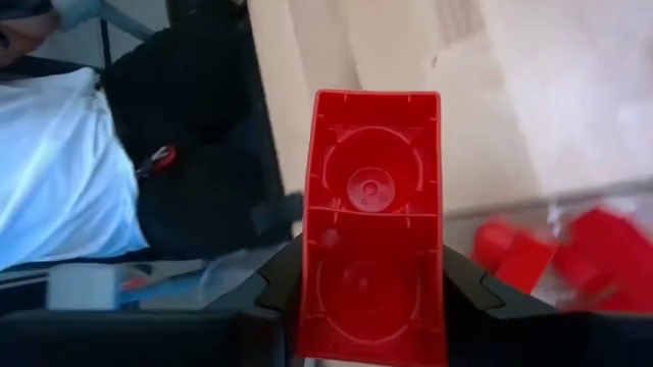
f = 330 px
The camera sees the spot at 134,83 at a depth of 67.3 centimeters.
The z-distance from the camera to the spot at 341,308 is 7.6 centimeters.
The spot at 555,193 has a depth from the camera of 19.8 centimeters.
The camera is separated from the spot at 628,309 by 16.3 centimeters.
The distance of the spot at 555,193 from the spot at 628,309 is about 6.8 centimeters.
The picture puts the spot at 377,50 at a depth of 25.5 centimeters.
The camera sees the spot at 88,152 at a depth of 56.6 centimeters.
